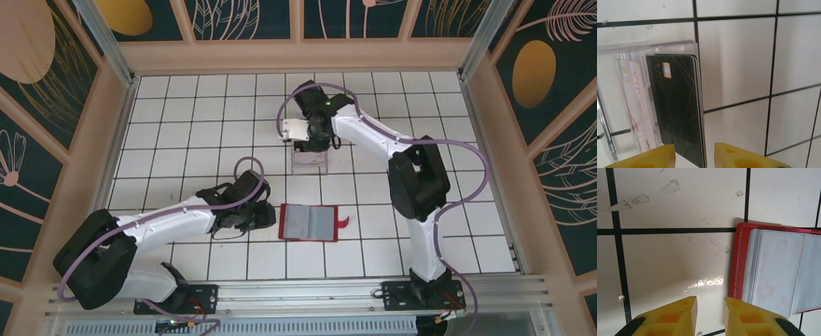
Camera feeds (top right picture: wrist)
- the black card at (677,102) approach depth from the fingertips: 3.4 cm
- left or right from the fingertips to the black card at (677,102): Left
